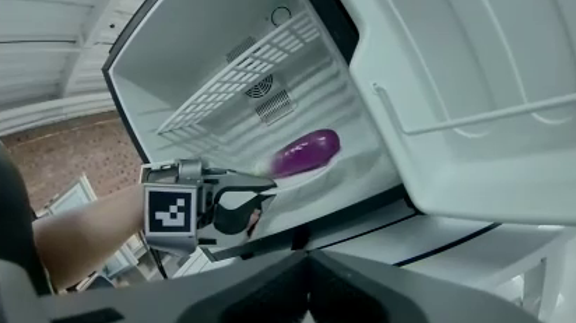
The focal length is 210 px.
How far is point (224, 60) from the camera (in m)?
0.494
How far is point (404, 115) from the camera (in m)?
0.149
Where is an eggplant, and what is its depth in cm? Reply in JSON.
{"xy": [306, 151], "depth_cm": 31.1}
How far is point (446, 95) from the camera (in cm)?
15.0
